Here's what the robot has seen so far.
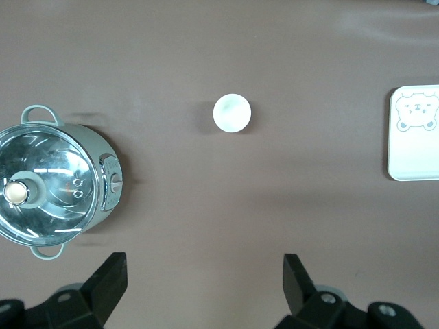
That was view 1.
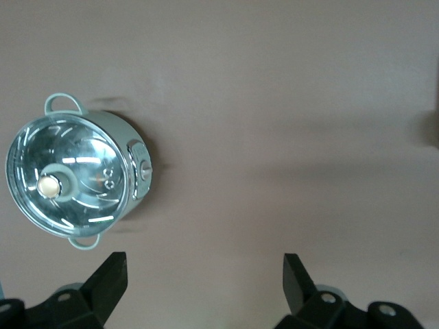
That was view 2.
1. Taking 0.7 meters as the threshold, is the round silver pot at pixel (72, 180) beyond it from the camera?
nope
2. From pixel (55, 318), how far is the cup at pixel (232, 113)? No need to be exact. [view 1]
0.52 meters
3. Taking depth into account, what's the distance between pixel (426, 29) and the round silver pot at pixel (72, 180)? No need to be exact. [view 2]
0.74 meters
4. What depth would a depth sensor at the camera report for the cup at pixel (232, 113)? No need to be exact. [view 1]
0.58 meters
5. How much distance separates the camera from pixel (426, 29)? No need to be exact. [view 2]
0.53 meters
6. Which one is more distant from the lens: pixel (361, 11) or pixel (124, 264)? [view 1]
pixel (361, 11)
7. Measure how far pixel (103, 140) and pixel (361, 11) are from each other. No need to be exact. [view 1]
0.65 meters
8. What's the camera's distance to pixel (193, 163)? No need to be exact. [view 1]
0.64 meters
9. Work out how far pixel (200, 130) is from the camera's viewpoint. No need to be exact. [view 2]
0.60 meters
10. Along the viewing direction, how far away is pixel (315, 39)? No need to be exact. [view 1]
0.60 meters
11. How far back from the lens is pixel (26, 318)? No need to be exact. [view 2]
0.10 meters
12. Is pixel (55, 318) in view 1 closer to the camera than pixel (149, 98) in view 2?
yep
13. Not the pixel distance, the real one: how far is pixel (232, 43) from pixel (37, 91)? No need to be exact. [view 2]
0.45 meters
